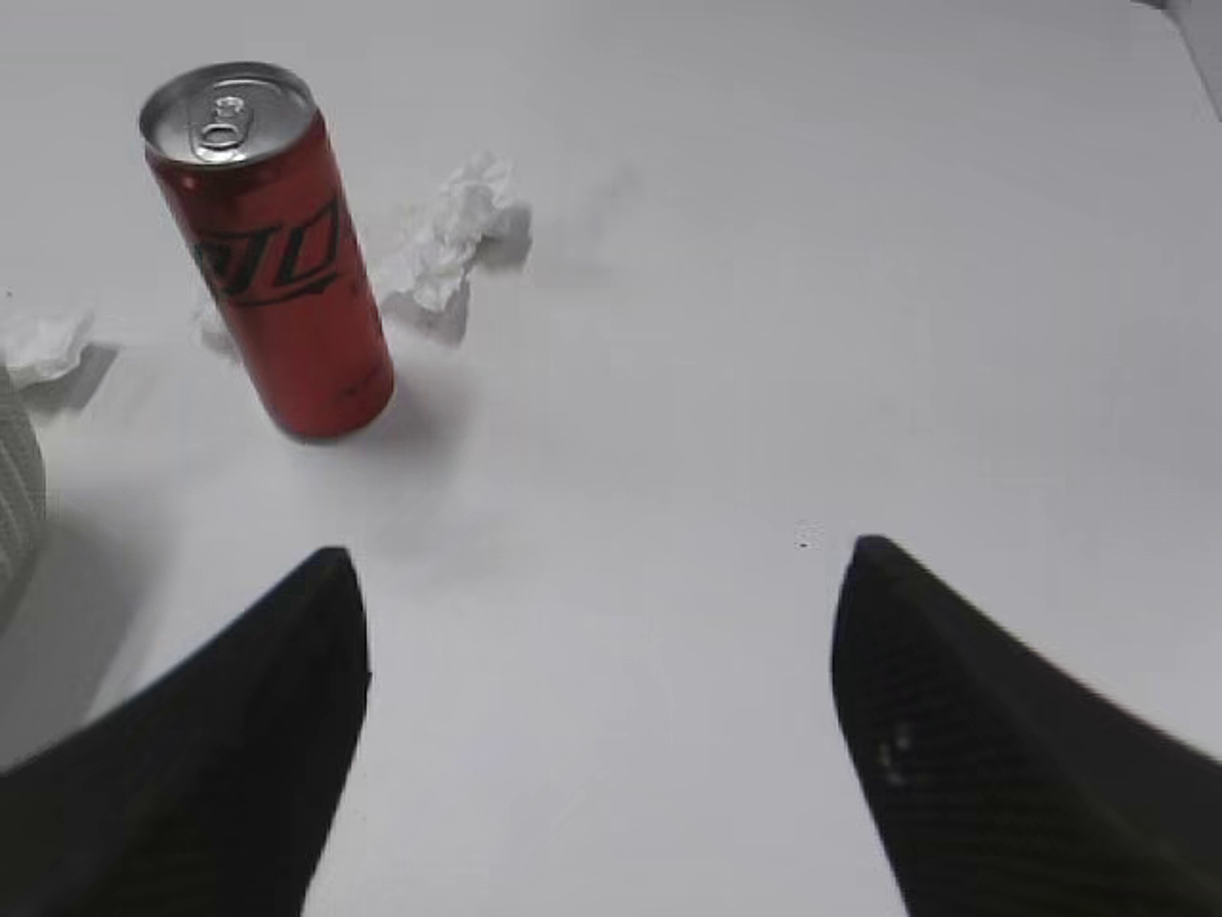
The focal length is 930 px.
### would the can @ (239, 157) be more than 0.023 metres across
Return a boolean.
true

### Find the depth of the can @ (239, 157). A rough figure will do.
28 centimetres

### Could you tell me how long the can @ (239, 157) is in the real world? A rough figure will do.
14 centimetres

